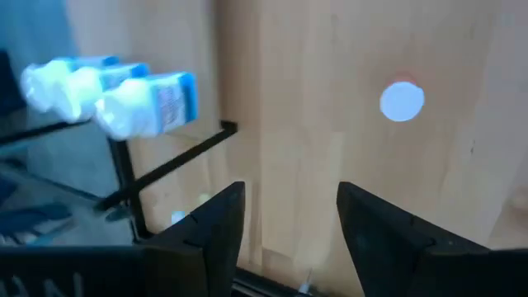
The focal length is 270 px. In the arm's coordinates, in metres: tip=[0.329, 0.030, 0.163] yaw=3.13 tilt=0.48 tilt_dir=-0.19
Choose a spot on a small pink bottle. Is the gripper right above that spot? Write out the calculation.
Small pink bottle: at (402, 101)
Going straight down, the gripper lands at: (358, 127)
Gap right in the picture ≈ 0.037 m
Gap up in the picture ≈ 0.031 m
Picture right, in the arm's axes = (cos(yaw), sin(yaw)) = (cos(3.13), sin(3.13)) = (-1.000, 0.012)
Picture up, in the arm's axes = (-sin(yaw), cos(yaw)) = (-0.012, -1.000)
Move = gap right * picture right + gap up * picture up = 0.037 * (-1.000, 0.012) + 0.031 * (-0.012, -1.000) = (-0.037, -0.031) m
New position = tip + move = (0.329, 0.030) + (-0.037, -0.031) = (0.292, -0.001) m
Distance to move = sqrt((-0.037)^2 + (-0.031)^2) = 0.048 m
Lined up (within 0.02 m)? 0.048 >= 0.02, so no
